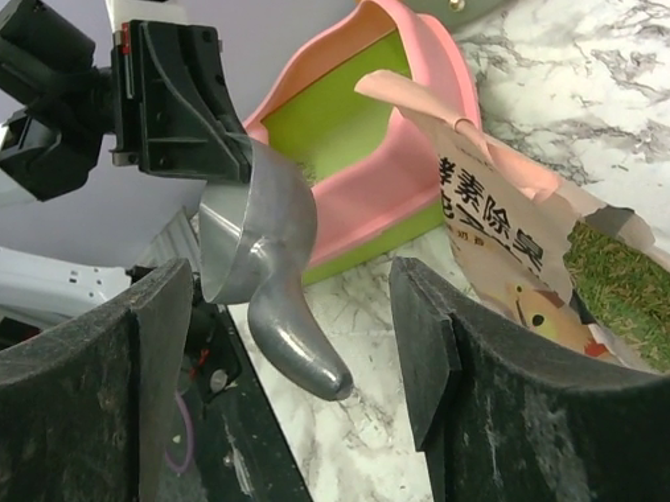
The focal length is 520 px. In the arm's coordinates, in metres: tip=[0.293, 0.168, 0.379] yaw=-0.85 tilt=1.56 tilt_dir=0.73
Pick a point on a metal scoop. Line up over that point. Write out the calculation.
Metal scoop: at (255, 225)
Going straight down, the gripper lands at: (606, 469)
Error right in the picture ≈ -0.044 m
Error up in the picture ≈ 0.051 m
Picture right, in the arm's axes = (cos(yaw), sin(yaw)) = (cos(-0.85), sin(-0.85)) = (0.660, -0.751)
Picture up, in the arm's axes = (-sin(yaw), cos(yaw)) = (0.751, 0.660)
Move = error right * picture right + error up * picture up = -0.044 * (0.660, -0.751) + 0.051 * (0.751, 0.660) = (0.009, 0.067) m
New position = tip + move = (0.293, 0.168) + (0.009, 0.067) = (0.302, 0.235) m
Length of the move = sqrt(0.009^2 + 0.067^2) = 0.068 m
Lined up to begin with (within 0.02 m)? 0.068 >= 0.02, so no
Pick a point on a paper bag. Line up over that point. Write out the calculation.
Paper bag: at (512, 212)
Going straight down, the gripper lands at: (606, 469)
Error right in the picture ≈ 0.033 m, after correcting for the viewing angle (in raw pixels, the point is left of the landing spot)
Error up in the picture ≈ 0.094 m
Picture right, in the arm's axes = (cos(yaw), sin(yaw)) = (cos(-0.85), sin(-0.85)) = (0.660, -0.751)
Picture up, in the arm's axes = (-sin(yaw), cos(yaw)) = (0.751, 0.660)
Move = error right * picture right + error up * picture up = 0.033 * (0.660, -0.751) + 0.094 * (0.751, 0.660) = (0.092, 0.037) m
New position = tip + move = (0.293, 0.168) + (0.092, 0.037) = (0.385, 0.205) m
Length of the move = sqrt(0.092^2 + 0.037^2) = 0.099 m
Lined up to begin with (within 0.02 m)? 0.099 >= 0.02, so no
